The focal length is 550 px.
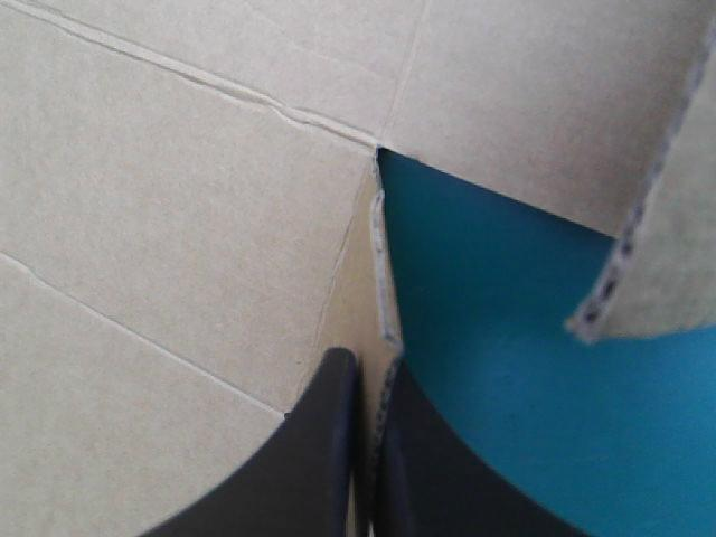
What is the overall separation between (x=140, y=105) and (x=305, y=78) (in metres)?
0.064

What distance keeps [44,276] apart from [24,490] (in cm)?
10.5

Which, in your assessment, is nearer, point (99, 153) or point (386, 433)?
point (386, 433)

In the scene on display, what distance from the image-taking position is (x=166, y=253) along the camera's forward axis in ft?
0.650

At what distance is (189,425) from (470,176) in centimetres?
13.9

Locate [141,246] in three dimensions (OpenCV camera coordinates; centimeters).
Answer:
(-7.8, 0.2, 20.2)

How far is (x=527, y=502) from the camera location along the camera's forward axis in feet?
0.222

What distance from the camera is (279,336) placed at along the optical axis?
18.6 cm

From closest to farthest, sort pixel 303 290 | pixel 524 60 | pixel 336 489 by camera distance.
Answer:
1. pixel 336 489
2. pixel 524 60
3. pixel 303 290

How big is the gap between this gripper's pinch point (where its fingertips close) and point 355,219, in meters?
0.060

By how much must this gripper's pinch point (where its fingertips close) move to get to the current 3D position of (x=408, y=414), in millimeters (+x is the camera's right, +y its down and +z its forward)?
(7, -4, -32)

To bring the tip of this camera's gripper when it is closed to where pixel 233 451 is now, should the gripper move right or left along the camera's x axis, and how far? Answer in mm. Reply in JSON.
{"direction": "left", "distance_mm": 46}

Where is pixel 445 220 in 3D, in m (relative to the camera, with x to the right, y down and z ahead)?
(0.026, -0.006, 0.161)

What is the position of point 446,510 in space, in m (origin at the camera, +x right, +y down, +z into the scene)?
(0.010, 0.031, 0.064)

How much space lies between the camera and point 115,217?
0.666ft

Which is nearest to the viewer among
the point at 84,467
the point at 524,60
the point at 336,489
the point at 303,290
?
the point at 336,489

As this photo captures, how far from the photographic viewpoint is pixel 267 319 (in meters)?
0.186

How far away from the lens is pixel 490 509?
0.065 meters

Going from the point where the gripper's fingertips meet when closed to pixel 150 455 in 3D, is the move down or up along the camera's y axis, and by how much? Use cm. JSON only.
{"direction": "down", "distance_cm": 5.1}

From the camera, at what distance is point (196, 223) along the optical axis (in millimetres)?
191

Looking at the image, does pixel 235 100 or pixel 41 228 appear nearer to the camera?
pixel 235 100

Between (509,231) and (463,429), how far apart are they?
0.064 m

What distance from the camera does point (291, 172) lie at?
6.77 inches

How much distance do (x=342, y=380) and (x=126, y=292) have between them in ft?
0.449

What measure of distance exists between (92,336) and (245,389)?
68mm

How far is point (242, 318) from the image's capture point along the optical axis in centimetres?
19.2

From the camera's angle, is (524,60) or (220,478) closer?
(524,60)
